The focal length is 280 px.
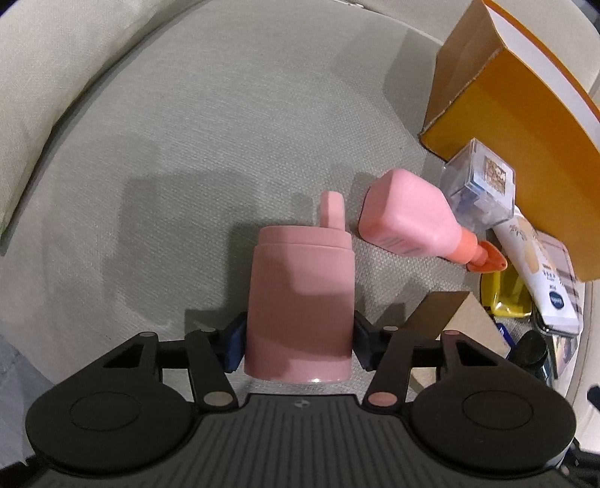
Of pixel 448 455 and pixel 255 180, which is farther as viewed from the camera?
pixel 255 180

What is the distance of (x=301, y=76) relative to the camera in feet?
0.602

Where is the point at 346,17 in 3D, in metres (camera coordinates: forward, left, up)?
(0.232, -0.053, 0.266)

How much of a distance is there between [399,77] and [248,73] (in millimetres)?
134

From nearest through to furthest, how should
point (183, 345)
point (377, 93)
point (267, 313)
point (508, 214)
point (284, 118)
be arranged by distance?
point (183, 345) < point (267, 313) < point (508, 214) < point (284, 118) < point (377, 93)

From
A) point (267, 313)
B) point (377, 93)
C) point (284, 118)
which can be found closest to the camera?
point (267, 313)

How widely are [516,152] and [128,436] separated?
0.235 metres

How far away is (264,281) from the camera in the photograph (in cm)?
11.4

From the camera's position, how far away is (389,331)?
99mm

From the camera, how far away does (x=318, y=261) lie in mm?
112

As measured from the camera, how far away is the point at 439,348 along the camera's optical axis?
0.085 m

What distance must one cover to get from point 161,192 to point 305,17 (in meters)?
0.240

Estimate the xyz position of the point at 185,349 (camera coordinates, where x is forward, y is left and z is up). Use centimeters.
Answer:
(8.6, 3.9, -3.4)

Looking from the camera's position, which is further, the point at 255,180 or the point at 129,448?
the point at 255,180

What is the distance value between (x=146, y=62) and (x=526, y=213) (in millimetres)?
347

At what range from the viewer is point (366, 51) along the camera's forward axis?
21.0cm

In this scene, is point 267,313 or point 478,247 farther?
point 478,247

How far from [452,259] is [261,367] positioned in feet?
0.375

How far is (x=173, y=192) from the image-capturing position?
14.4 centimetres

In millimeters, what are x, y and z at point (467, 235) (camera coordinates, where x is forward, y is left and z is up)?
(136, -93, 9)

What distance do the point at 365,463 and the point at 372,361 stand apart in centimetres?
5.9

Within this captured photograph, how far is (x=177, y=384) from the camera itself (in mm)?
118

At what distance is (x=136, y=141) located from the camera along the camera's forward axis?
149 mm
